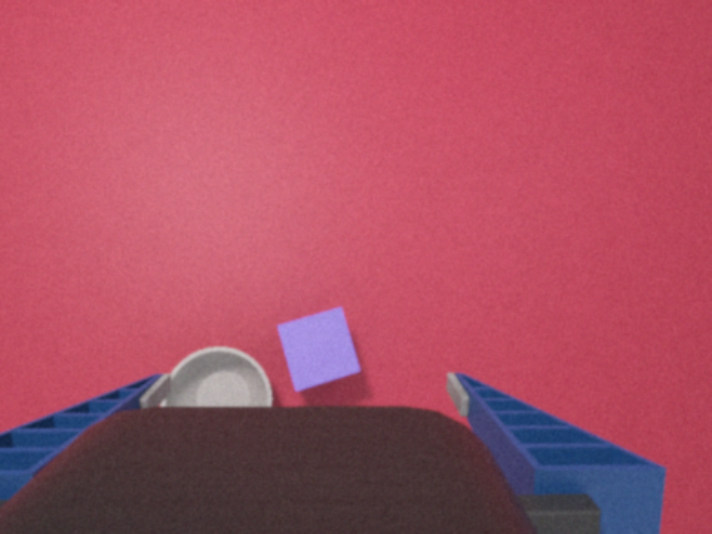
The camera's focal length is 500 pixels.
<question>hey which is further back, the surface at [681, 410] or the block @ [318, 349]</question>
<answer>The surface at [681, 410]</answer>
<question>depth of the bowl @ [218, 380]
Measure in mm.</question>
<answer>418 millimetres</answer>
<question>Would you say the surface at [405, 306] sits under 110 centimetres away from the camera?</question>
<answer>Yes</answer>
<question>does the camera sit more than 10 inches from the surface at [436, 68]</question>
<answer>Yes</answer>
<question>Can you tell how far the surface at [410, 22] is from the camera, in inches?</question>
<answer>19.6 inches</answer>
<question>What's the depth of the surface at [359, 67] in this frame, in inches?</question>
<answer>19.0 inches</answer>
